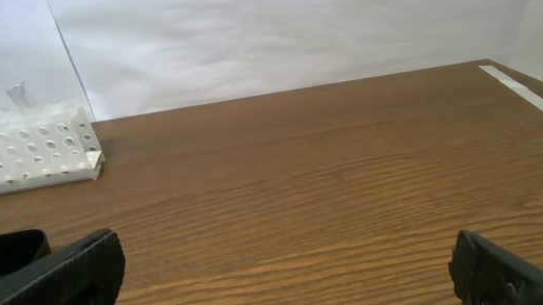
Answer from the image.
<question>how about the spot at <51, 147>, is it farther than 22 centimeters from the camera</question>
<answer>yep</answer>
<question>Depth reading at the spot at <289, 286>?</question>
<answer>29.1 centimeters</answer>
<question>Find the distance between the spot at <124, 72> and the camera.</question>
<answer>58.4 centimeters</answer>
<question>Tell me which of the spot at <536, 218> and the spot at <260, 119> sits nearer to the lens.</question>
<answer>the spot at <536, 218></answer>
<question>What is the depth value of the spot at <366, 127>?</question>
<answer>50.5 centimeters</answer>
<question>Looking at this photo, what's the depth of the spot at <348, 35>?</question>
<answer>61.2 centimeters</answer>
